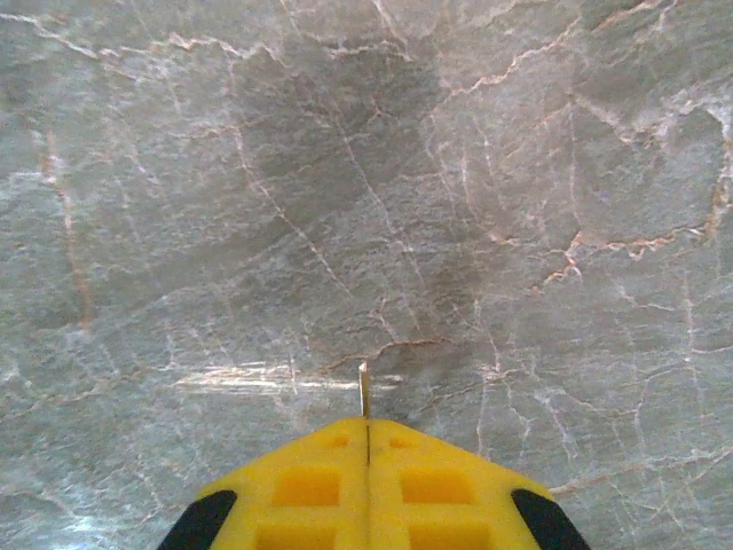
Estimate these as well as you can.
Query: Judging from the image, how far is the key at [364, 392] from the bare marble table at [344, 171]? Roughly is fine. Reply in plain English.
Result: Measured point to point, the key at [364, 392] and the bare marble table at [344, 171] are 5 centimetres apart.
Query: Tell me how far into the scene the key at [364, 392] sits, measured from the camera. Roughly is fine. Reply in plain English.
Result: The estimated depth of the key at [364, 392] from the camera is 11 centimetres.
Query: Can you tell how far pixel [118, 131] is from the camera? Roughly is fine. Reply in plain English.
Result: The z-distance from the camera to pixel [118, 131] is 9 centimetres.
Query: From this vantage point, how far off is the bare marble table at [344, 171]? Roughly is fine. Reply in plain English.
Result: From the lens, the bare marble table at [344, 171] is about 9 centimetres away.
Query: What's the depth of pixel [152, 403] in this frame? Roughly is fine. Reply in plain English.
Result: Measured from the camera, pixel [152, 403] is 11 centimetres away.
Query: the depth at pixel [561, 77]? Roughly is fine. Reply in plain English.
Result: Relative to the camera, pixel [561, 77] sits at a depth of 9 centimetres.
